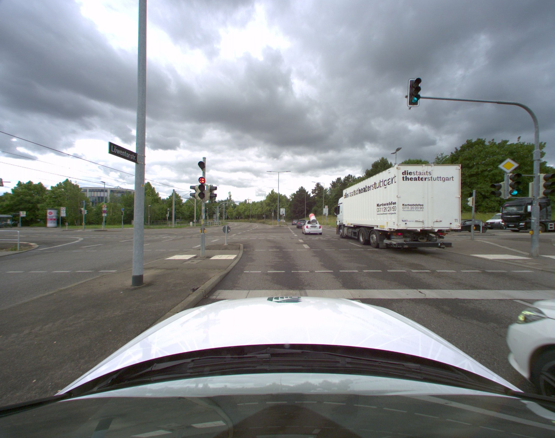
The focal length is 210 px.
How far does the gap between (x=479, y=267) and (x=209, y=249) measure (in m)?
10.4

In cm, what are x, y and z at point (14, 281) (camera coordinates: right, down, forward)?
(-681, 160, 531)

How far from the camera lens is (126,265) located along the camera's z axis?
688 centimetres

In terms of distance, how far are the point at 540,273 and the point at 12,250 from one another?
72.3 ft

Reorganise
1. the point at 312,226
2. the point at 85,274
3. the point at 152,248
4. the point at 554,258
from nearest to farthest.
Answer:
1. the point at 85,274
2. the point at 554,258
3. the point at 152,248
4. the point at 312,226

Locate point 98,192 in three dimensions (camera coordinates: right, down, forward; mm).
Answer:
(-60820, -8259, 69187)

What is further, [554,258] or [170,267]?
[554,258]

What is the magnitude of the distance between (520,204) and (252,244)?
2864 cm

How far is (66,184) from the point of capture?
2128 inches

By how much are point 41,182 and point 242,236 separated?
73050 millimetres

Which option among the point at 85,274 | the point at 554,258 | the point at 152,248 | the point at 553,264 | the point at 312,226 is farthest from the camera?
the point at 312,226

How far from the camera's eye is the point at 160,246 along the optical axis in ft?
39.5

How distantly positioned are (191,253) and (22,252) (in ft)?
28.6

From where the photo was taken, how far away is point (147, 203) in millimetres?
50841

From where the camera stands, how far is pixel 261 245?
38.2 feet

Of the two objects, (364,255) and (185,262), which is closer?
(185,262)

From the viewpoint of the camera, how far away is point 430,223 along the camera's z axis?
801 cm

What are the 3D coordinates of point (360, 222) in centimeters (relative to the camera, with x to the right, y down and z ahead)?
(468, 28, 1231)

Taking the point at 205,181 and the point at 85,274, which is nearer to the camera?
the point at 85,274

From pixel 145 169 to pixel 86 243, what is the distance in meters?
14.2

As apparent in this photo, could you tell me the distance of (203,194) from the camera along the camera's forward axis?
7899 millimetres

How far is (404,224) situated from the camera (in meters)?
8.01

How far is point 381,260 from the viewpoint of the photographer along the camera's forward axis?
7.49 meters
